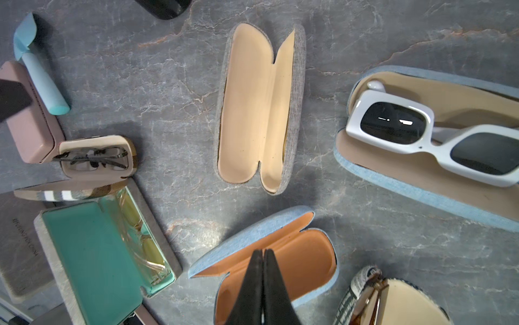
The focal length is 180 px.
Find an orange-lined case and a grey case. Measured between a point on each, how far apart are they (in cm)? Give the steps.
Orange-lined case: at (295, 253), depth ~ 20.8 cm
Grey case: at (258, 107), depth ~ 21.5 cm
Gap across the image ~ 16.3 cm
Depth gap = 21.5 - 20.8 = 0.7 cm
Distance = sqrt(gap across the image**2 + depth gap**2) = sqrt(16.3**2 + 0.7**2) = 16.3 cm
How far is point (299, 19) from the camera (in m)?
0.211
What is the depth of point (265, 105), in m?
0.216
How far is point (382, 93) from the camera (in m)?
0.159
